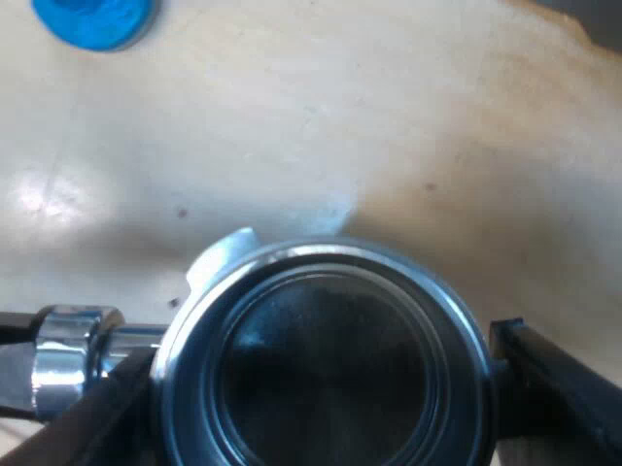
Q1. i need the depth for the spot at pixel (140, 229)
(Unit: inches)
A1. 9.7

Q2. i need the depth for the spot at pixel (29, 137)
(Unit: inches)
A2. 9.9

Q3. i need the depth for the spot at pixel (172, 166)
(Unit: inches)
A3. 9.5

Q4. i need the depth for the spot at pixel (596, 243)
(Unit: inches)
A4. 8.7

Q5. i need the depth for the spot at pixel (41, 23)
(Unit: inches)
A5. 9.6

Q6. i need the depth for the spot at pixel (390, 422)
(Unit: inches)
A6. 4.5

